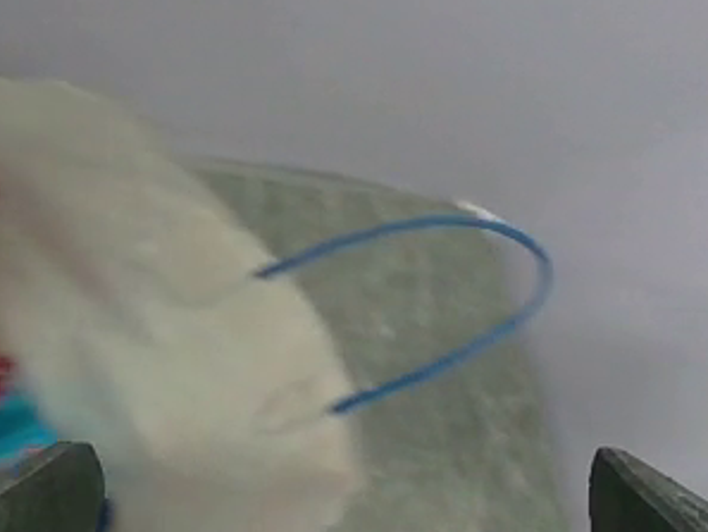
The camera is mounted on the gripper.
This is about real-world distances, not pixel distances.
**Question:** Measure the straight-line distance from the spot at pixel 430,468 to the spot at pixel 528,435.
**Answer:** Looks like 17.0 centimeters.

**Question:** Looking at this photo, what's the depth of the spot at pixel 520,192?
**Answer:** 103.2 centimeters.

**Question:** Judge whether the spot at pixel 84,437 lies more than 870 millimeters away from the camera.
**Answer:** no

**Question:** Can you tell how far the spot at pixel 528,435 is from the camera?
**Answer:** It's 96.4 centimeters away.

